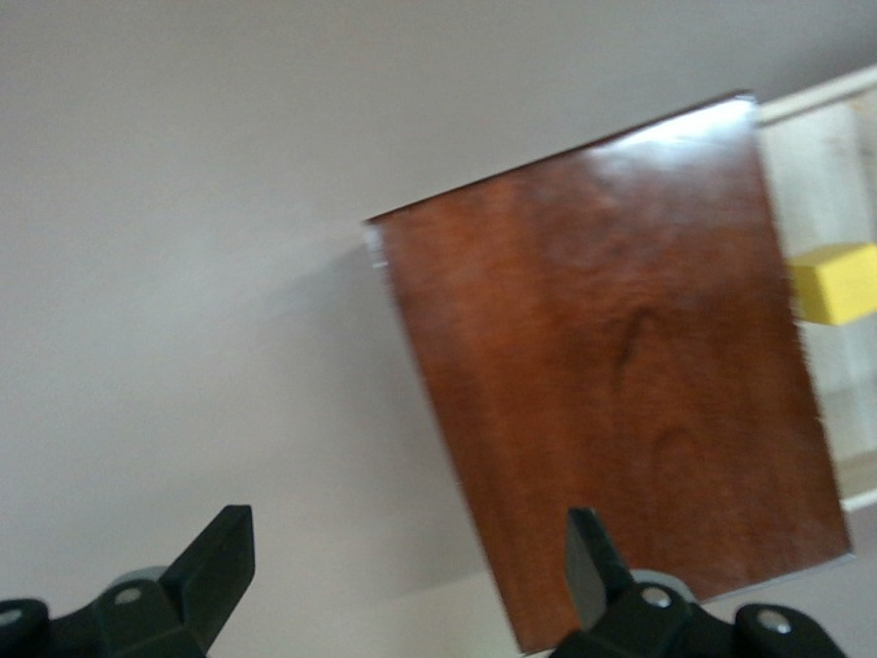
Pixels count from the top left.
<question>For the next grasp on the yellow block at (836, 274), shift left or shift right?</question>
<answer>right</answer>
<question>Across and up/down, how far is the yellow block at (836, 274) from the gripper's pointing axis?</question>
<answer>30.6 centimetres to the right; 8.7 centimetres up</answer>
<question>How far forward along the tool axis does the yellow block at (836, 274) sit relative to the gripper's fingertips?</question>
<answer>~24.1 centimetres</answer>
